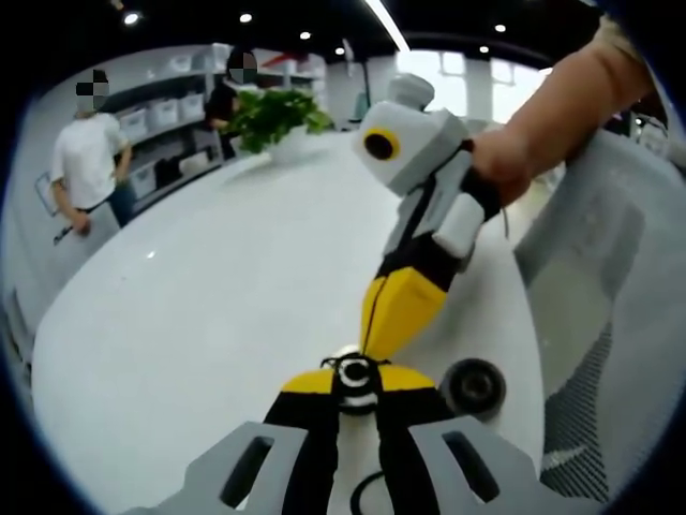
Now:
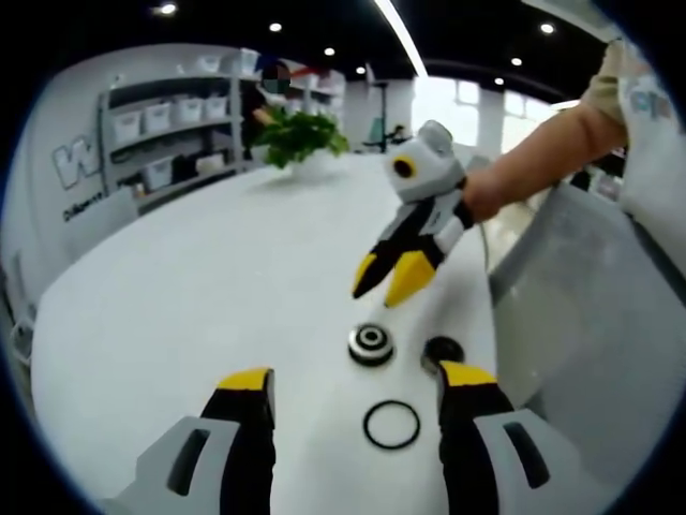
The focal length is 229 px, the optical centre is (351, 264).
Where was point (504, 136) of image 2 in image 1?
[494, 105]
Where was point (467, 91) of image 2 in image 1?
[452, 62]
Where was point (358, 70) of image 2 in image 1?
[337, 51]
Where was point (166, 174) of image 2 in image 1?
[150, 181]
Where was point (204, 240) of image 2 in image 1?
[170, 245]
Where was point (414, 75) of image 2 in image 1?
[395, 50]
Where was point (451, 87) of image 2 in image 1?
[435, 59]
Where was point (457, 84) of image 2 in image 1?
[440, 55]
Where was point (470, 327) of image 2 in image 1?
[504, 331]
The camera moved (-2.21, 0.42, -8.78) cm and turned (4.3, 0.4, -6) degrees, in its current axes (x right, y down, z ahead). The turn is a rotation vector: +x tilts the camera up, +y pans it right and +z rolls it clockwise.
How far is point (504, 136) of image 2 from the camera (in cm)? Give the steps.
In image 1: (494, 105)
Lens distortion: too large to triangulate
Estimated depth ~ 324.3 cm
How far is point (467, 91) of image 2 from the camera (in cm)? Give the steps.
In image 1: (452, 62)
Lens distortion: too large to triangulate
Estimated depth ~ 312.7 cm
